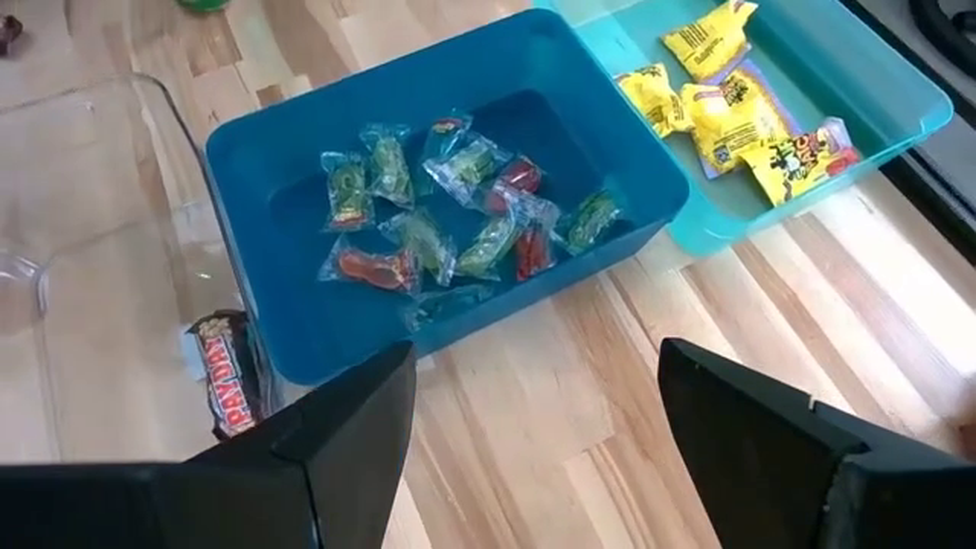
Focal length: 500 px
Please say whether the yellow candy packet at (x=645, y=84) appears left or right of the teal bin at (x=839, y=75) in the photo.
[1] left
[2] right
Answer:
[1]
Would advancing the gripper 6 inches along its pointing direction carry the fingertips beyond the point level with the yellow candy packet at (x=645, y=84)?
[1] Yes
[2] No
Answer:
[2]
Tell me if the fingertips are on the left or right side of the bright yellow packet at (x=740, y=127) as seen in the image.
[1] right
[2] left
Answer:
[2]
